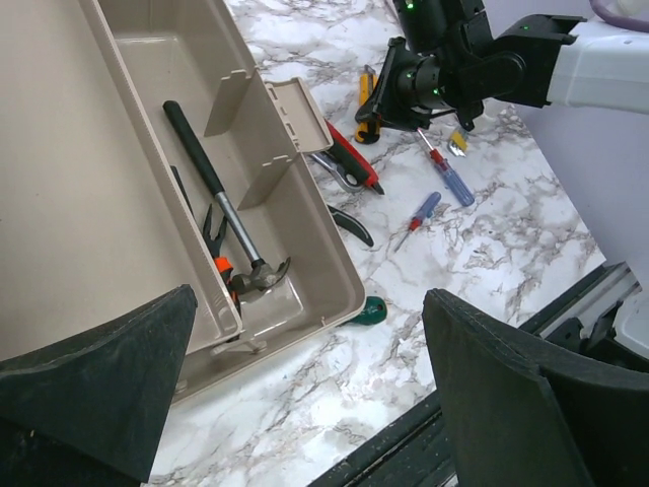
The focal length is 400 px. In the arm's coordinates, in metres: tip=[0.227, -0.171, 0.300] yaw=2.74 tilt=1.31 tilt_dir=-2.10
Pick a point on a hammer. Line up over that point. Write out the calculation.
Hammer: pixel (240, 232)
Going straight down, the gripper lands at: (228, 354)
Offset right in the image ≈ 0.019 m
Offset up in the image ≈ 0.140 m
Image right, in the arm's axes = (cos(yaw), sin(yaw)) = (cos(2.74), sin(2.74)) = (-0.920, 0.391)
Image up, in the arm's axes = (-sin(yaw), cos(yaw)) = (-0.391, -0.920)
Move = offset right * image right + offset up * image up = 0.019 * (-0.920, 0.391) + 0.140 * (-0.391, -0.920) = (-0.072, -0.121) m
Target = tip + move = (0.227, -0.171) + (-0.072, -0.121) = (0.155, -0.292) m
Distance to move = sqrt((-0.072)^2 + (-0.121)^2) = 0.141 m
Lined up to begin with (within 0.02 m)? 0.141 >= 0.02, so no
